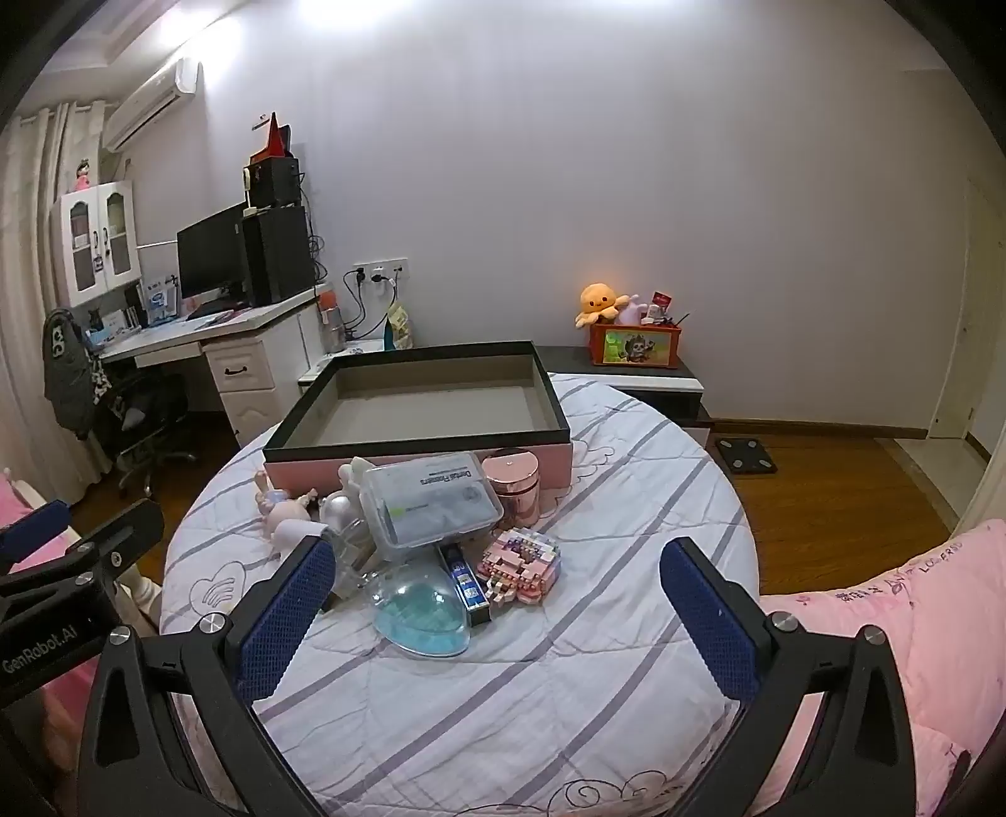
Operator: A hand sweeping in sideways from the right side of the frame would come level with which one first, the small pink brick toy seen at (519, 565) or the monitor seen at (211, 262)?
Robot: the small pink brick toy
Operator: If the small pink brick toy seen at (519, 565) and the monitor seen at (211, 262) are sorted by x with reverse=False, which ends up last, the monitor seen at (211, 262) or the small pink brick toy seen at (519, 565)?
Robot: the small pink brick toy
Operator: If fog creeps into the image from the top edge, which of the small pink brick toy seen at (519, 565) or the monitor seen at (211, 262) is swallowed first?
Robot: the monitor
